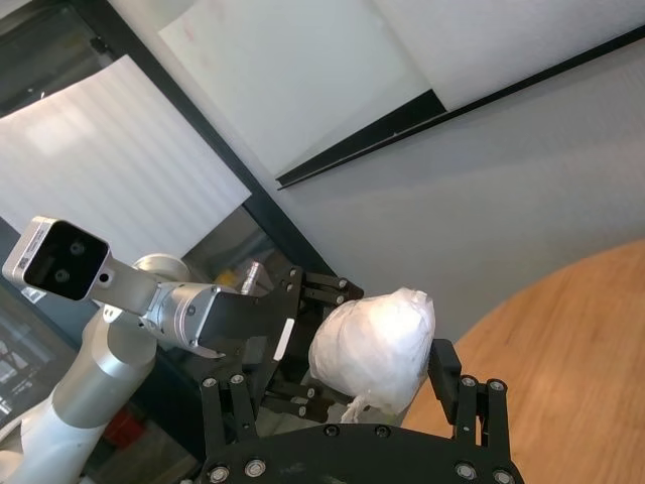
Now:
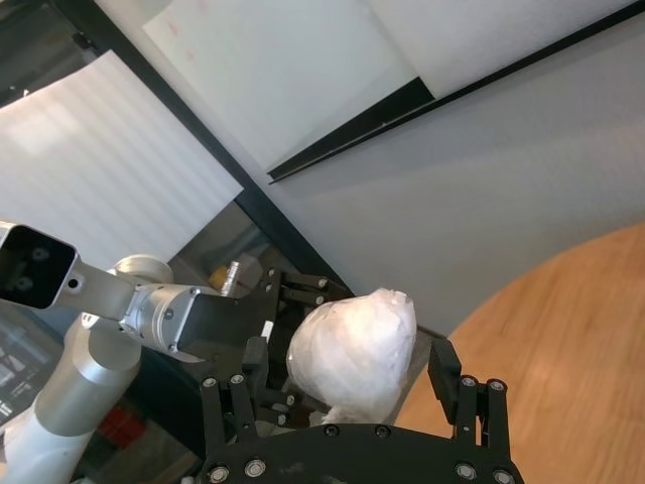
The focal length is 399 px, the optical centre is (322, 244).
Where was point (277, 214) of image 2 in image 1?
[284, 220]
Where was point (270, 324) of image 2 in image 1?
[291, 321]
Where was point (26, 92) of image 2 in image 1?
[43, 94]
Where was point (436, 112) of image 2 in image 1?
[448, 124]
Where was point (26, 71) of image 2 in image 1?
[43, 73]
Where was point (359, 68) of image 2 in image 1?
[372, 79]
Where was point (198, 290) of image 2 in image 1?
[218, 289]
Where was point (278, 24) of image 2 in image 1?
[294, 34]
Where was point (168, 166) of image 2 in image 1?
[178, 170]
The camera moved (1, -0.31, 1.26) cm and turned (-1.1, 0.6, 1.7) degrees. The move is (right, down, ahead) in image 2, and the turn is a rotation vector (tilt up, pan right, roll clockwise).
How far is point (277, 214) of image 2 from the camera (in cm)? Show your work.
Same point in image 1: (284, 220)
Lens distortion: small
With the camera's turn undone = (284, 220) rotated by (1.1, -0.6, -1.7) degrees = (279, 213)
Shift in x = 279 - 277 = 2 px, too small to triangulate
Depth ≈ 236.7 cm
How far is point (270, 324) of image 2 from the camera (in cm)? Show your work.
Same point in image 1: (291, 321)
Lens distortion: small
With the camera's turn undone = (291, 321) rotated by (1.1, -0.6, -1.7) degrees = (289, 314)
Shift in x = 289 - 270 = 19 px
Pixels from centre = 289 - 322 = -33 px
Depth = (focal length · move right - pixels from centre · move ahead) / shift = (399 · 1 - (-33) · 1.26) / 19 = (399 - (-41.58)) / 19 = 440.58 / 19 = 23.2 cm
